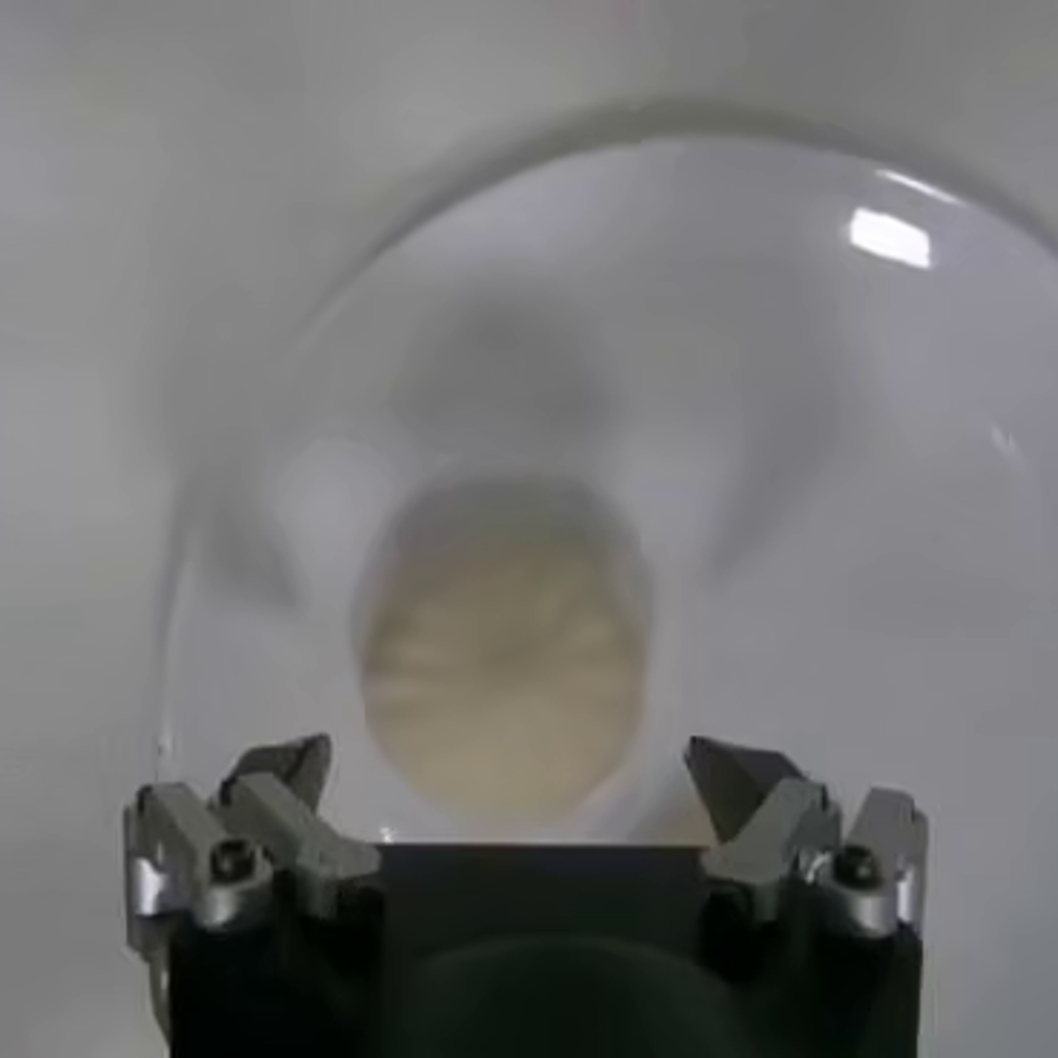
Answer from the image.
### How much is the width of the cream baozi at (x=507, y=659), in centimetres? No need to be exact. Say it as you would aloud.
Eight centimetres

### distance camera the cream baozi at (x=507, y=659)
Use centimetres. No need to be exact. Say it as you would aloud.
Twenty-eight centimetres

